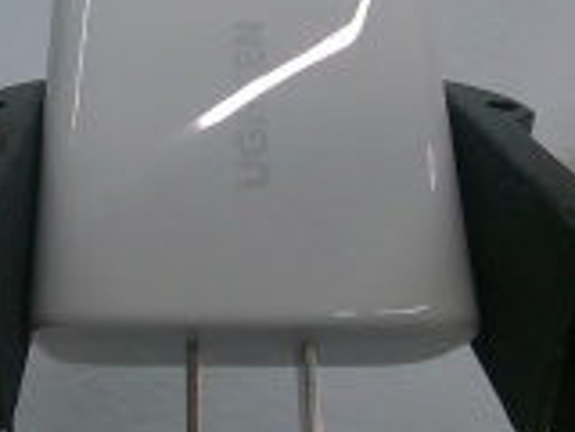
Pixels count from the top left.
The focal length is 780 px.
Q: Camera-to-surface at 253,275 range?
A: ~72 millimetres
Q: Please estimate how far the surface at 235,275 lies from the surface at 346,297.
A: ~10 millimetres
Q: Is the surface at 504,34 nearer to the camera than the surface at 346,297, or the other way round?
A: the surface at 346,297
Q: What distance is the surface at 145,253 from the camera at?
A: ~71 millimetres
